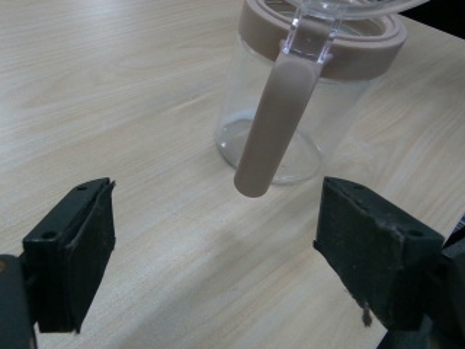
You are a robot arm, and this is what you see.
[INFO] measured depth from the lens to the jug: 124 mm
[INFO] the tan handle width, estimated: 18 mm
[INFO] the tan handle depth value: 122 mm
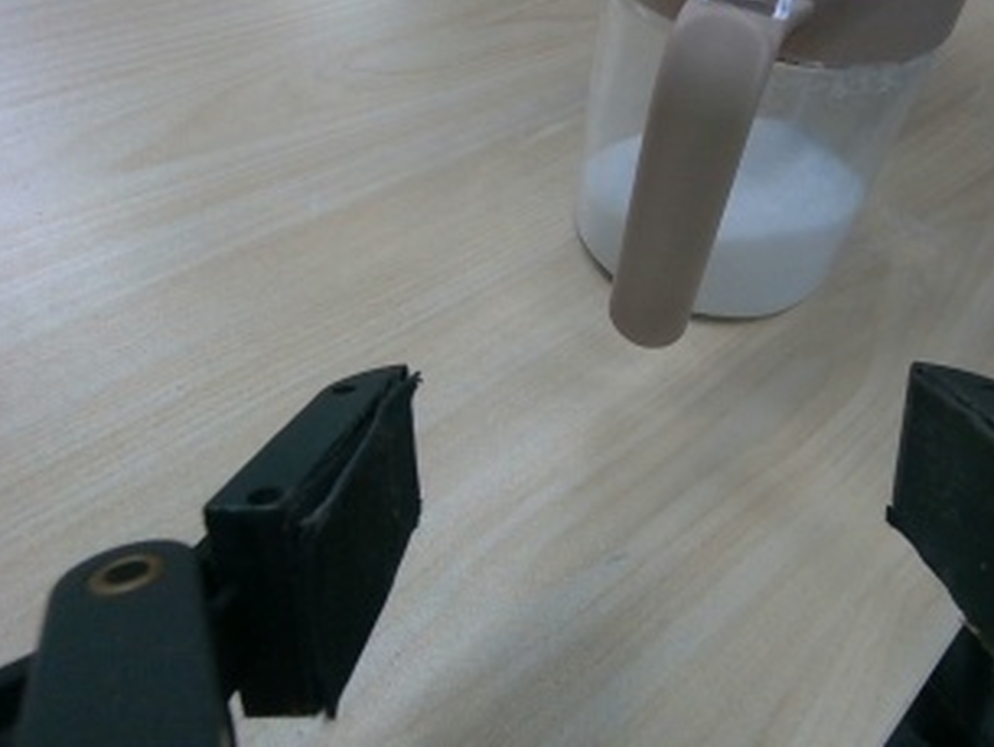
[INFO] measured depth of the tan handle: 117 mm
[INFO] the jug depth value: 119 mm
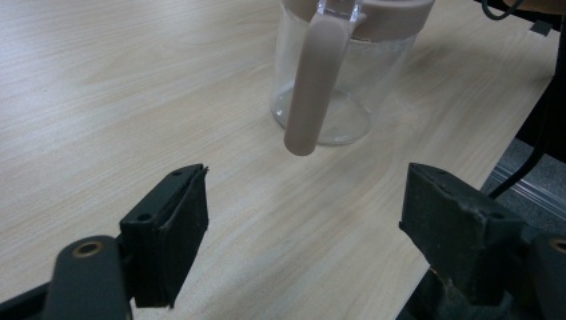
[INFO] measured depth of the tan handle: 118 mm
